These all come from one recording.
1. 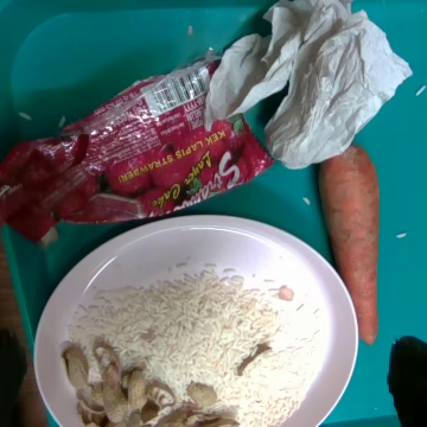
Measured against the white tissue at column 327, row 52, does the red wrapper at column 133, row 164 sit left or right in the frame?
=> Left
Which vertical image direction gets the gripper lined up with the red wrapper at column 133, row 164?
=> Up
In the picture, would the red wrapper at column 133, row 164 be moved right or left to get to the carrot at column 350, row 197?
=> Right
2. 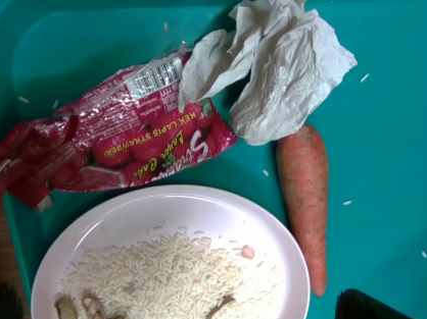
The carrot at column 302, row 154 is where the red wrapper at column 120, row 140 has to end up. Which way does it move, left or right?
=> Right
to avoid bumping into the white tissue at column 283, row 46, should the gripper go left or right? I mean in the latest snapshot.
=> Left
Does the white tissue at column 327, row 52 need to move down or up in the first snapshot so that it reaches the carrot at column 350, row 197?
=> Down
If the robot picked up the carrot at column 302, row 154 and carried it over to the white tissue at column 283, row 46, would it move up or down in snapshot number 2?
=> Up
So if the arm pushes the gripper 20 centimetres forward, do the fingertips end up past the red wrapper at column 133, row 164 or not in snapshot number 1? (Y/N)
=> Y
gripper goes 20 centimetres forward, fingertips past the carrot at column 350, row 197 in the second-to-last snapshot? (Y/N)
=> Y
